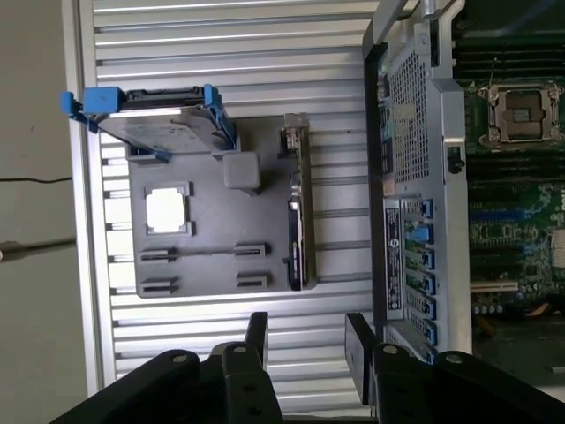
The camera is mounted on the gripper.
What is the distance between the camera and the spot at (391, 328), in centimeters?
approximately 39.4 centimeters

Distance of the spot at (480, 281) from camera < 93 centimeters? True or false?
true

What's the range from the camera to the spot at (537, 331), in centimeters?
approximately 36.4 centimeters

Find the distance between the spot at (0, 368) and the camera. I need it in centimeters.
approximately 126.0 centimeters

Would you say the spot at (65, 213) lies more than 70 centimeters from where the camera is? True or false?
true

